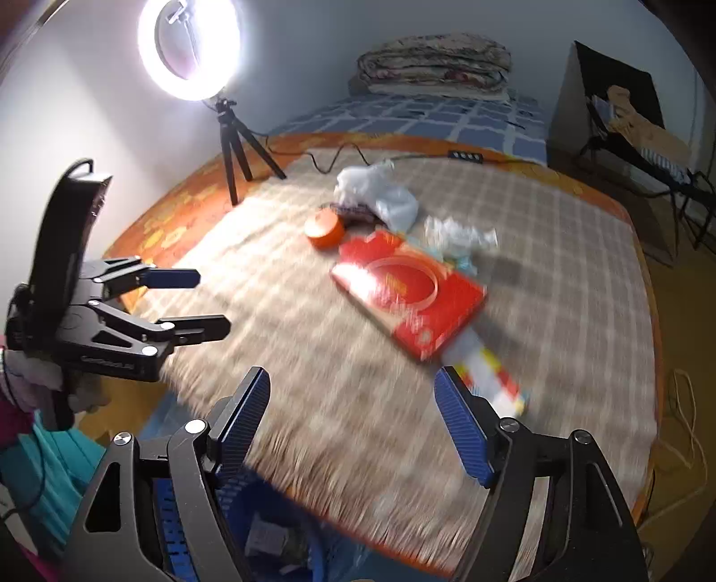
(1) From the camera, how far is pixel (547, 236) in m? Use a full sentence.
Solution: From the look of it, pixel (547, 236) is 0.286 metres from the camera.
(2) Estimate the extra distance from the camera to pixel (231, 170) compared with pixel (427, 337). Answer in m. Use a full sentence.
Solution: Along the optical axis, pixel (231, 170) is offset behind pixel (427, 337) by 0.231 metres.
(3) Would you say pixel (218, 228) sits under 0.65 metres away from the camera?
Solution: yes
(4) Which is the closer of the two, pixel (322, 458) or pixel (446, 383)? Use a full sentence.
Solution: The nearer to the camera, of pixel (322, 458) and pixel (446, 383), is pixel (446, 383).
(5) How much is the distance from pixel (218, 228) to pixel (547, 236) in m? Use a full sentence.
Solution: The distance of pixel (218, 228) from pixel (547, 236) is about 0.497 metres.
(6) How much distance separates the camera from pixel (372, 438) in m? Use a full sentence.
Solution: The camera is separated from pixel (372, 438) by 0.189 metres.
